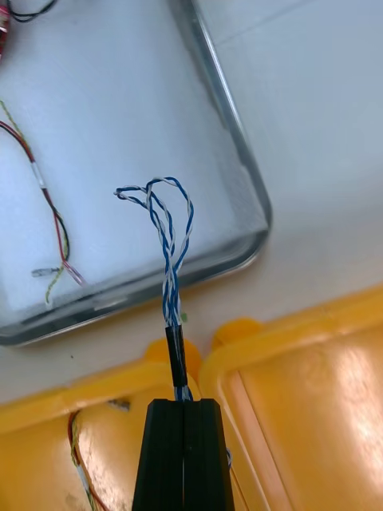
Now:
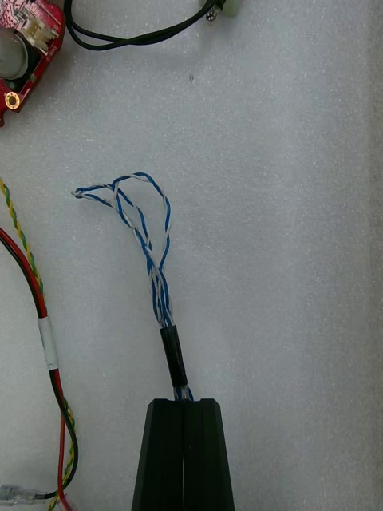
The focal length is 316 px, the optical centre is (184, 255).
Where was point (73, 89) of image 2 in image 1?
[22, 44]
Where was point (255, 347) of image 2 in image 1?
[143, 148]
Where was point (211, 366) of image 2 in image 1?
[124, 166]
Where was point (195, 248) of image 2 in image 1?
[98, 105]
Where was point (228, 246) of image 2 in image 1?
[114, 98]
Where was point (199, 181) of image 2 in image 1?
[91, 70]
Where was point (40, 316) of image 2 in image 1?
[32, 163]
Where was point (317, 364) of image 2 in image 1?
[178, 148]
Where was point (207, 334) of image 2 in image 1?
[117, 149]
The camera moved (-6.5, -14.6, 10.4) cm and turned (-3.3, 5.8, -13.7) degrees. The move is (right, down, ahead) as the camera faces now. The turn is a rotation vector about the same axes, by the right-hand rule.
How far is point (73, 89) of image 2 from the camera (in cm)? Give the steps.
Match in image 1: (22, 44)
Lens distortion: small
Corrected for the turn = (22, 44) rotated by (3.3, -5.8, 13.7) degrees = (35, -36)
Parallax in y = -36 - 89 = -125 px
Pixels from centre = -36 - 255 = -291 px
Depth = (focal length * move down - pixels from centre * move ahead) / parallax = (316 * (-14.6) - (-291) * 10.4) / (-125) = (-4613.6 - (-3026.4)) / (-125) = -1587.2 / (-125) = 12.7 cm
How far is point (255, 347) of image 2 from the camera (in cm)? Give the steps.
Match in image 1: (143, 148)
Lens distortion: small
Corrected for the turn = (143, 148) rotated by (3.3, -5.8, 13.7) degrees = (139, 115)
Parallax in y = 115 - 347 = -232 px
Pixels from centre = 115 - 255 = -140 px
Depth = (focal length * move down - pixels from centre * move ahead) / parallax = (316 * (-14.6) - (-140) * 10.4) / (-232) = (-4613.6 - (-1456)) / (-232) = -3157.6 / (-232) = 13.6 cm
